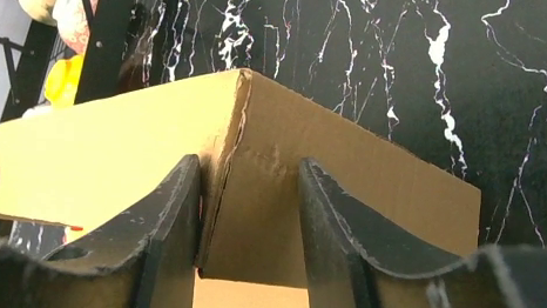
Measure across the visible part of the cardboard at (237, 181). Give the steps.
Physical span ≈ 6.1 cm
Endpoints: (211, 276), (267, 79)
Apparent span = √((267 − 211)² + (276 − 79)²) = 205 px
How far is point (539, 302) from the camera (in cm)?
3.1
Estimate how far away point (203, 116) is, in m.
0.15
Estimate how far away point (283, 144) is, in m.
0.15
